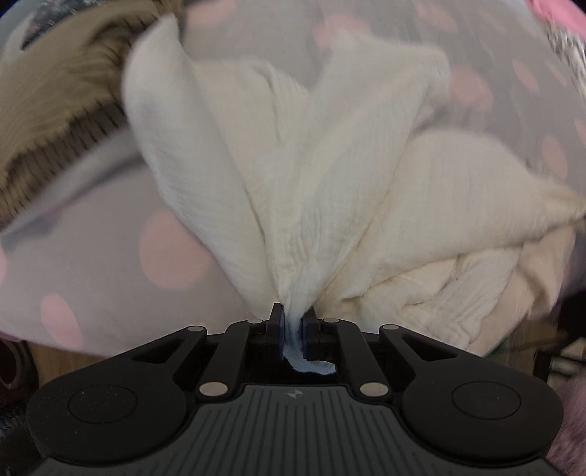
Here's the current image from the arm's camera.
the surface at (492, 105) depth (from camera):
0.248 metres.
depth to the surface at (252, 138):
0.212 metres.
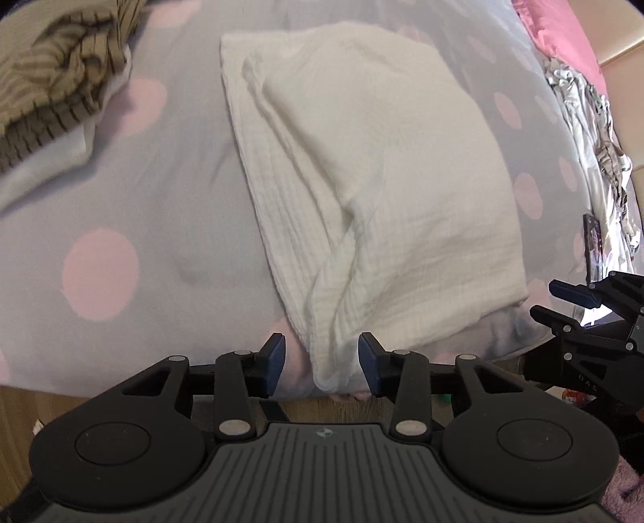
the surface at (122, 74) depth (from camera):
0.181 metres.
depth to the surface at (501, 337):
0.304 metres.
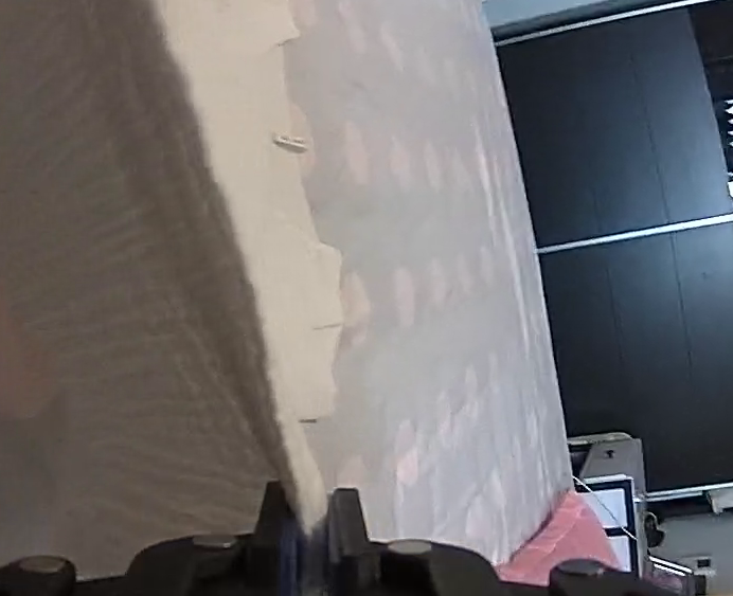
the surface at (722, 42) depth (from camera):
2.442 metres.
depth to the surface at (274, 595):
0.093 metres.
